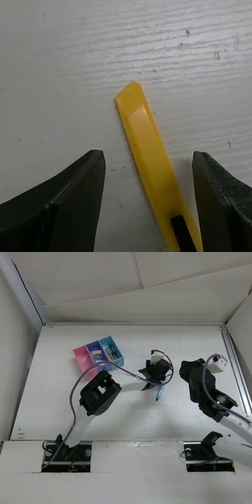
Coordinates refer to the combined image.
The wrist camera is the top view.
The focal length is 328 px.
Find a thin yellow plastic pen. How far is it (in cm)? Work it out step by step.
Position in the image: (142, 122)
Edge pixels: (147, 196), (178, 184)
Size in pixels = sqrt((178 - 147)^2 + (196 - 184)^2) = 33 px
True size ≈ 1.5 cm
Depth = focal length * true size / size in pixels = 328 * 1.5 / 33 = 14.9 cm
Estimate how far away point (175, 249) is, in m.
0.147
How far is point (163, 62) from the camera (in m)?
0.157
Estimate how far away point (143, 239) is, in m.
0.153
